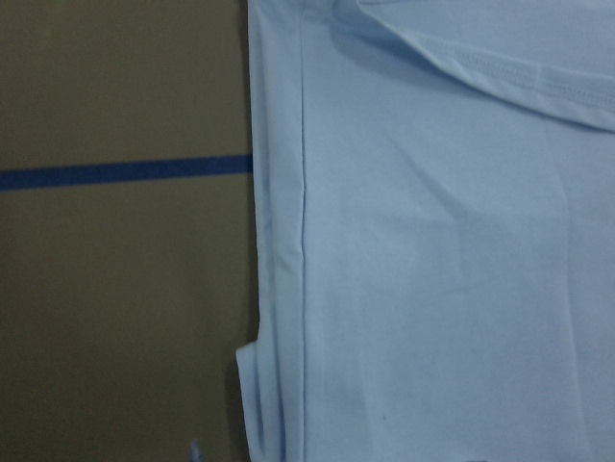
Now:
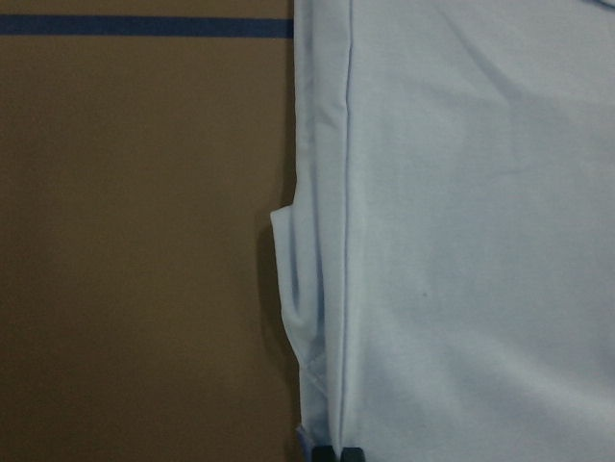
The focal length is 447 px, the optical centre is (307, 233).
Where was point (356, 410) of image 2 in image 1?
out of view
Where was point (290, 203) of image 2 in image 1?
[254, 340]
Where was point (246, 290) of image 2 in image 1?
[216, 430]
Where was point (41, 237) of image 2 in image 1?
[21, 393]
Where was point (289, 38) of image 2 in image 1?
[249, 172]
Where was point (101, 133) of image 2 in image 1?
[74, 284]
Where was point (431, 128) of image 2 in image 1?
[385, 253]
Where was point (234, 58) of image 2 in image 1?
[198, 198]
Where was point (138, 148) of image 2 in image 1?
[110, 296]
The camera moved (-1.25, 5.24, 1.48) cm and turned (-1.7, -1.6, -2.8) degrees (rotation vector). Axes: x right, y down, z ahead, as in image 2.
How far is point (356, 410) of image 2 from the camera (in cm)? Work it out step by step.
In image 1: out of view, so can't triangulate
Depth ≈ 16.7 cm
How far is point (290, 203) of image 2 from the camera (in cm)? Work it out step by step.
In image 1: (254, 340)
Lens distortion: small
Without the rotation = (254, 340) rotated by (1.7, 1.6, 2.8) degrees = (262, 323)
Shift in y = 323 - 203 = 120 px
Pixels from centre = 323 - 233 = 90 px
Depth = (focal length * move down - pixels from centre * move ahead) / shift = (447 * 5.24 - 90 * 1.48) / 120 = (2342.28 - 133.2) / 120 = 2209.08 / 120 = 18.4 cm
